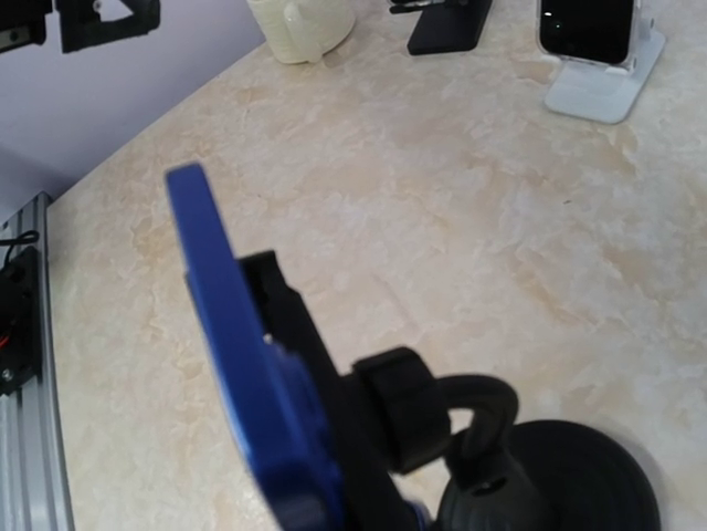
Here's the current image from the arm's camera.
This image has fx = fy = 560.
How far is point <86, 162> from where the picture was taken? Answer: ~72.4 centimeters
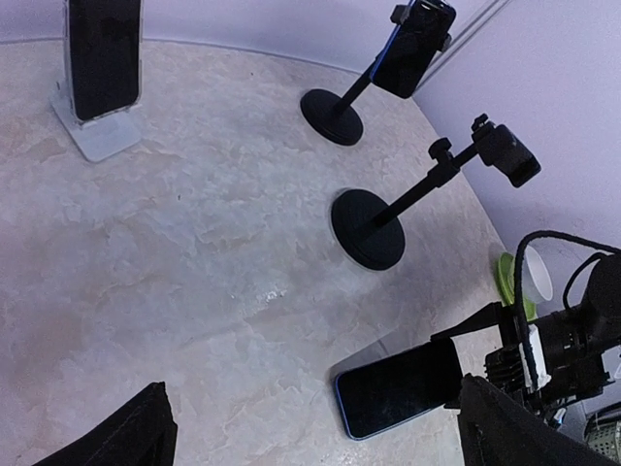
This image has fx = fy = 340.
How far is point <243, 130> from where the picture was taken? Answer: ~40.7 centimeters
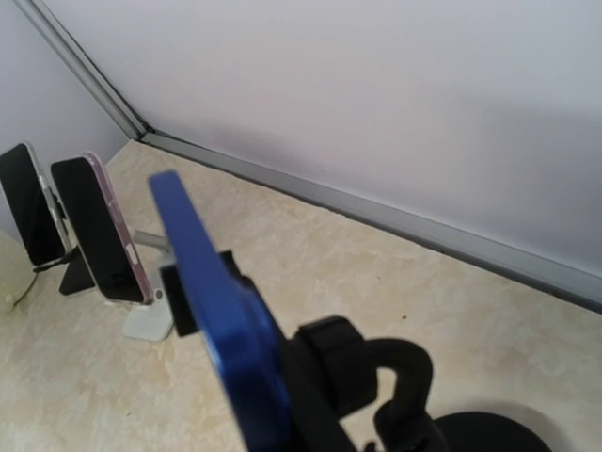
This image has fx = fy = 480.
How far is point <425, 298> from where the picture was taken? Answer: ~35.4 centimeters
